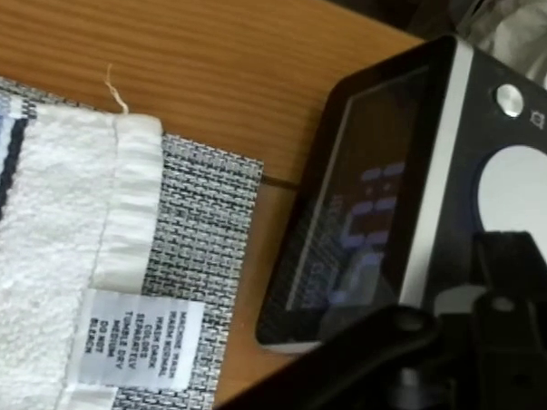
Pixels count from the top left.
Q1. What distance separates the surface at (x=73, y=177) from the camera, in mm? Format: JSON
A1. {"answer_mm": 203}

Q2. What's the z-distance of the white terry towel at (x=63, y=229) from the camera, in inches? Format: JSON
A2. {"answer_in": 7.8}

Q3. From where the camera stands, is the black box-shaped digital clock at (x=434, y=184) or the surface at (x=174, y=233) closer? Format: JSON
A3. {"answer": "black box-shaped digital clock at (x=434, y=184)"}

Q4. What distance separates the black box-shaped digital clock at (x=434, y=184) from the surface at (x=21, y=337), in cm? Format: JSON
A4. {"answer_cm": 11.6}

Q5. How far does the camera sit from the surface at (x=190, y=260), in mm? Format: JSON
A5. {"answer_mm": 212}

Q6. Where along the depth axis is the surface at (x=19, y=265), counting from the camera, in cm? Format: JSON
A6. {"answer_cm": 19.2}

